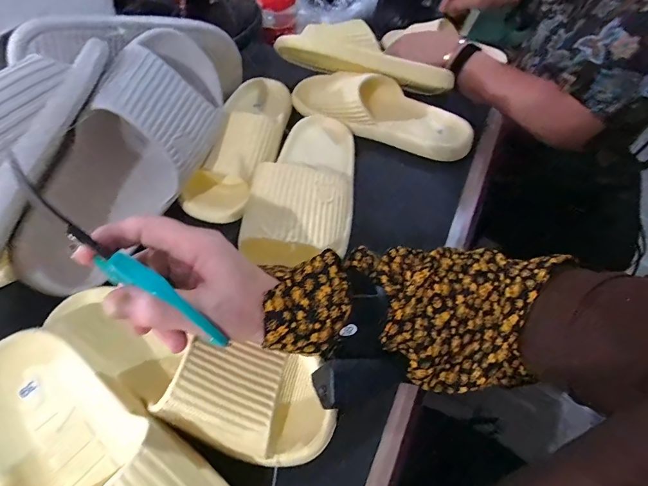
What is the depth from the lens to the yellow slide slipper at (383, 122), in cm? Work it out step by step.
Edge pixels: (295, 86), (473, 143)
Actual size parallel to the image plane ≈ 24.8 cm
Size in the image = √((473 − 295)² + (143 − 86)²) = 187 px
Focal length ≈ 370 px
Depth = focal length × actual size ÷ size in the image = 370 × 24.8 ÷ 187 = 49.1 cm
